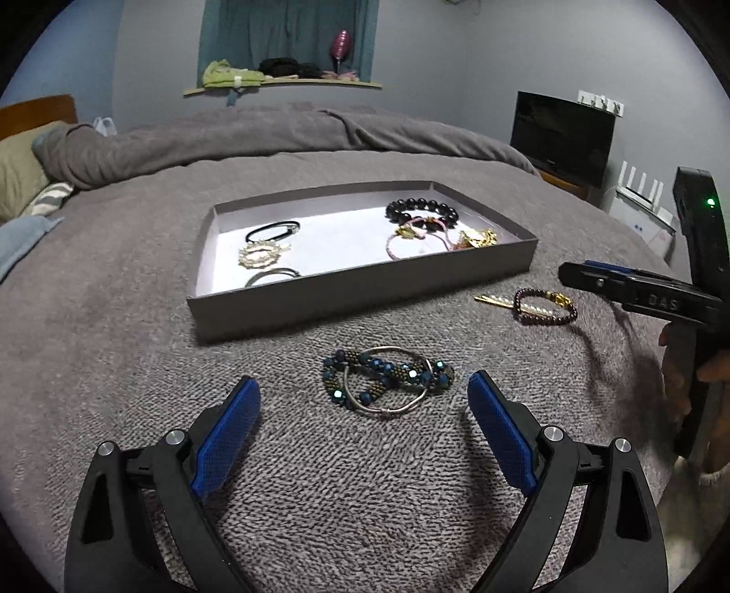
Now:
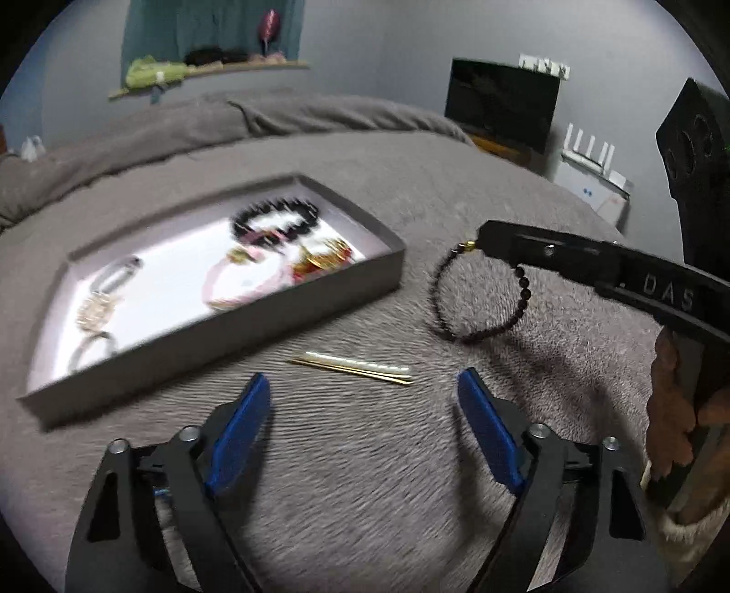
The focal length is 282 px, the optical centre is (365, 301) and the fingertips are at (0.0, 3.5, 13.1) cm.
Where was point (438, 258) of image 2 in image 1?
[547, 257]
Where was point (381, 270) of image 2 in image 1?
[525, 252]
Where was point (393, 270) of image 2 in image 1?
[530, 254]
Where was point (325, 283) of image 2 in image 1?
[488, 253]
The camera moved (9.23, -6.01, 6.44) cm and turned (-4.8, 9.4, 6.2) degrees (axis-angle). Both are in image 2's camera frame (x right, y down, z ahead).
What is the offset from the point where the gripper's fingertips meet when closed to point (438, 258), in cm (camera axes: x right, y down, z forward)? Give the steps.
In image 1: (547, 257)
Lens distortion: too large to triangulate
Depth ≈ 23.3 cm
Right of the camera ≈ 6.2 cm
Down from the camera ≈ -3.7 cm
From the fingertips = (right, down, depth) − fingertips = (6.2, -3.7, 23.3) − (0.0, 3.5, 13.1) = (6.2, -7.2, 10.2) cm
Is that point where the fingertips would close? no
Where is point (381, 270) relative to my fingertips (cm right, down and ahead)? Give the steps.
In image 1: (525, 252)
Lens distortion: too large to triangulate
Depth ≈ 17.8 cm
Right of the camera = (x − centre x) × depth / focal length = (381 − 365) × 17.8 / 282 = 1.0 cm
Down from the camera = (y − centre y) × depth / focal length = (270 − 301) × 17.8 / 282 = -2.0 cm
From the fingertips = (right, down, depth) − fingertips = (1.0, -2.0, 17.8) − (0.0, 3.5, 13.1) = (1.0, -5.5, 4.7) cm
Is that point where the fingertips would close? no
